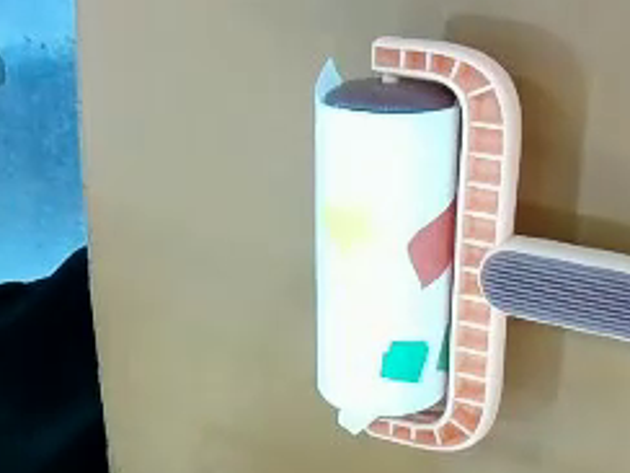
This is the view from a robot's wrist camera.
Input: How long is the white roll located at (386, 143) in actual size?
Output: 10.5 cm.
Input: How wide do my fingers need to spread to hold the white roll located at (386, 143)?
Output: 4.2 cm.
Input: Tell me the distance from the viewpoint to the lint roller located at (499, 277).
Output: 28.2 cm.
